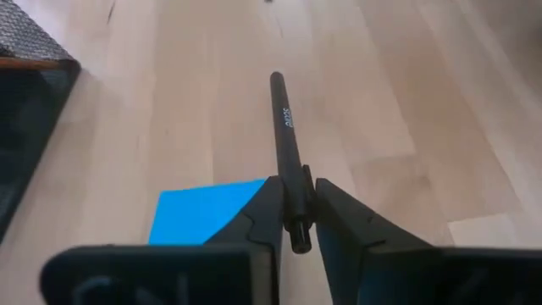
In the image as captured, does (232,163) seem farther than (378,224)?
Yes

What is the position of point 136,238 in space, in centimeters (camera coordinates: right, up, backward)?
(-8.9, -5.7, -18.0)

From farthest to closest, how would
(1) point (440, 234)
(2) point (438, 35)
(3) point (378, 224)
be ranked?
(2) point (438, 35) → (1) point (440, 234) → (3) point (378, 224)

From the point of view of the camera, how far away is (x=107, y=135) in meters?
0.221

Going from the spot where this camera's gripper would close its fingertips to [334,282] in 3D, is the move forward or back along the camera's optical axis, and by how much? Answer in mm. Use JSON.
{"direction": "back", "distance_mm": 29}

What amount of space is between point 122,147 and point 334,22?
0.704ft

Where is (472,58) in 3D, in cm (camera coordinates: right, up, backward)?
(16.3, 7.7, -22.0)

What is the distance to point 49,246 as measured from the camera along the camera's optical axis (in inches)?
7.22

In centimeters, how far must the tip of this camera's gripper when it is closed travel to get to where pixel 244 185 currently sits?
8.1

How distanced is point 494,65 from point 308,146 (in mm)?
163

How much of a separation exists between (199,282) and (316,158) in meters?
0.165

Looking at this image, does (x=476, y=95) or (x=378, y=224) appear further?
(x=476, y=95)

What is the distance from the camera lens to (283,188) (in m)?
0.099

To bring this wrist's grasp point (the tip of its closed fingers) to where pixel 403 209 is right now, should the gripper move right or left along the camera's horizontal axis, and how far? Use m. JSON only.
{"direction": "right", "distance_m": 0.074}

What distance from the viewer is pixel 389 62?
0.226 metres

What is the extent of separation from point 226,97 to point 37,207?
0.527ft

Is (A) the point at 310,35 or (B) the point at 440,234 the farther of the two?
(A) the point at 310,35

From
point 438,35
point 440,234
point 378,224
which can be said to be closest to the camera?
point 378,224

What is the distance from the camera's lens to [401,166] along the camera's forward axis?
18.6 centimetres

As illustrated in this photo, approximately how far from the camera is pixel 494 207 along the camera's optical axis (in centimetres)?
16.8

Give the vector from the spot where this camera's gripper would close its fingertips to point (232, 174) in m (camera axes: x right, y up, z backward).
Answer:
(-0.038, 0.003, -0.086)

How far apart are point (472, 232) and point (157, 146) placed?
220 mm

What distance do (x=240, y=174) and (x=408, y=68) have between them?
16.1cm

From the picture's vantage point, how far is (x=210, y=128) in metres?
0.214

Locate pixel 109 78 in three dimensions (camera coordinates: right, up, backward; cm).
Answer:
(-14.8, 6.8, -25.0)

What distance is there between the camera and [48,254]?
0.181m

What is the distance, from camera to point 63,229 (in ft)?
0.616
